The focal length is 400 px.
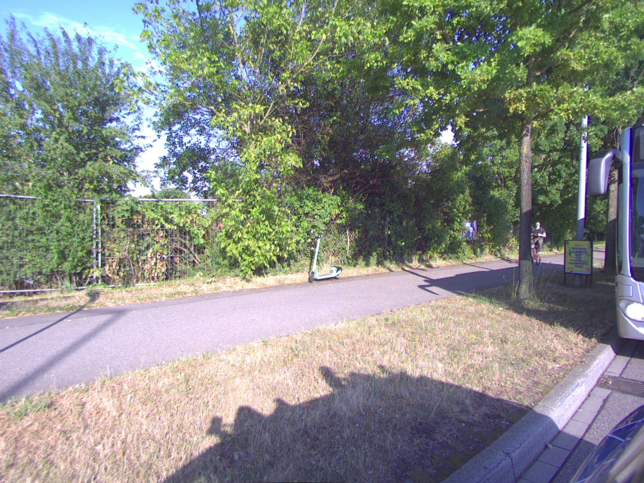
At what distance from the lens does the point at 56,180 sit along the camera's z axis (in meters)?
7.82

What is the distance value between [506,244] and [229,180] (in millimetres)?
17741

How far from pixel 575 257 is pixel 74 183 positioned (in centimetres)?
1281

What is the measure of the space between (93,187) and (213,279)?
309 centimetres

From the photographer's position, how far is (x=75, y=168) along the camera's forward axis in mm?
8300

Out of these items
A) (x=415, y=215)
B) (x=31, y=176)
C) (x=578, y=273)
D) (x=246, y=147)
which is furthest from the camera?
(x=415, y=215)

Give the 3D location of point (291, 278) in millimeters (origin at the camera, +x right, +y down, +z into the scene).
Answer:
(-739, 847, 9543)

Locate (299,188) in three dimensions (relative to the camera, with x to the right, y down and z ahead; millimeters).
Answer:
(-588, -1331, 10304)

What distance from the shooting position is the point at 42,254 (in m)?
7.71

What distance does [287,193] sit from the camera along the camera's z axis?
11.1 metres

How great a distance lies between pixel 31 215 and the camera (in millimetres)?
7505

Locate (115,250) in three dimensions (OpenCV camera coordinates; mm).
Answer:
(-4534, 193, 8545)

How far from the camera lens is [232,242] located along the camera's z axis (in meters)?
8.98

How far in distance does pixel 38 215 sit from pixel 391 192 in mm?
10480

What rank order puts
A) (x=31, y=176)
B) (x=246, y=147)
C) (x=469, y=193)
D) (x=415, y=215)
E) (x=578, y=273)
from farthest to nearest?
(x=469, y=193) > (x=415, y=215) > (x=578, y=273) > (x=31, y=176) > (x=246, y=147)

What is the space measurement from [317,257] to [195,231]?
2.90m

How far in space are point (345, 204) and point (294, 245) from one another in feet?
7.52

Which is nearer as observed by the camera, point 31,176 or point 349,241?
point 31,176

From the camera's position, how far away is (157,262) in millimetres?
8991

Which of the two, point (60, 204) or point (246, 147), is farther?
point (60, 204)

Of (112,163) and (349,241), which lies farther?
(349,241)

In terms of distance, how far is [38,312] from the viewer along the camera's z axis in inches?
224

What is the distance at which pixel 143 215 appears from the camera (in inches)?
361
